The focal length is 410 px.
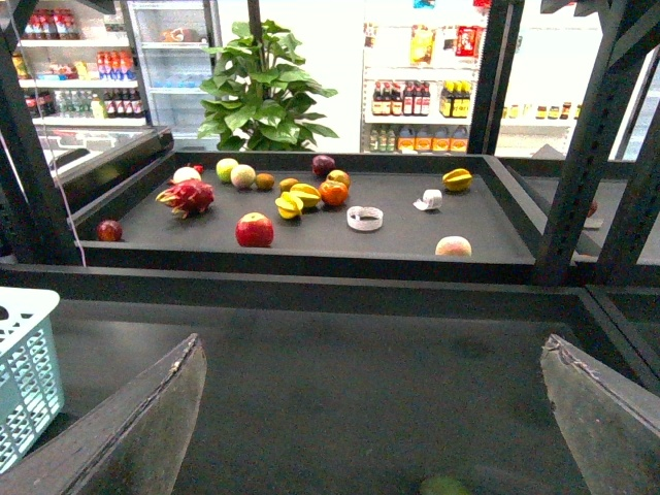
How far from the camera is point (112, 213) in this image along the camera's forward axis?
118.2cm

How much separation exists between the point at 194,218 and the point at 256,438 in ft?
2.544

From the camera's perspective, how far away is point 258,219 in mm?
1047

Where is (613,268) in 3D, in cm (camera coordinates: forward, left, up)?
(81.0, -56.3, -3.2)

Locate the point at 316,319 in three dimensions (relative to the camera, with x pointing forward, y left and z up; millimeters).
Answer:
(828, 29, -134)

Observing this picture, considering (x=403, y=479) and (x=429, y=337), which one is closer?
(x=403, y=479)

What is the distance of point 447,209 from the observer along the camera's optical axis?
126.4 centimetres

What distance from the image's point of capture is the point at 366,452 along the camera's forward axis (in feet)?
1.918

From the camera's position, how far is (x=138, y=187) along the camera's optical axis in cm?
131.5

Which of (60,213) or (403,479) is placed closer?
(403,479)

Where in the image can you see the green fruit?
[442,485]

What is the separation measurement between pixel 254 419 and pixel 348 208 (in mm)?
765

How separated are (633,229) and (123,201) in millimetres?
1289

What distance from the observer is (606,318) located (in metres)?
0.724

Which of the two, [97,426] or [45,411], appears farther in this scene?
[45,411]

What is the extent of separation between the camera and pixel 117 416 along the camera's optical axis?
71 mm

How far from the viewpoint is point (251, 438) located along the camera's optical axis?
602mm

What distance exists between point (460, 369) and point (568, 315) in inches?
10.62
